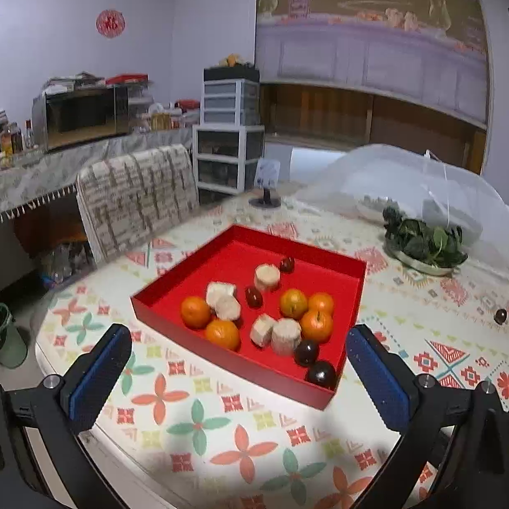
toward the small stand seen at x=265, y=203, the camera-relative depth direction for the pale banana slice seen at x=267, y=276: farther
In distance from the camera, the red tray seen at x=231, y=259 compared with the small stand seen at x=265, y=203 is closer.
